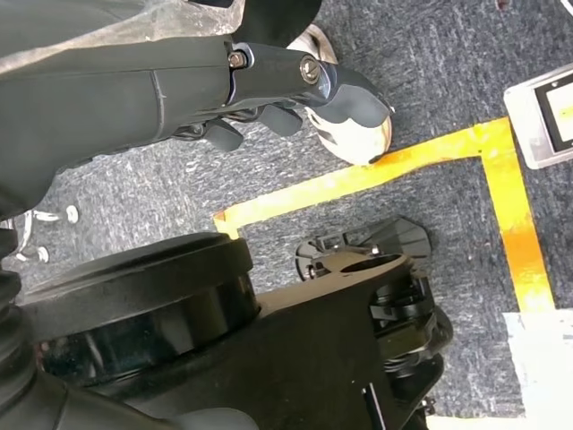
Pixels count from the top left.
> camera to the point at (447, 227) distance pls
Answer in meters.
0.612 metres
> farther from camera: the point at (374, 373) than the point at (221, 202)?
No
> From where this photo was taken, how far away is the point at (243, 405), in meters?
0.154 metres
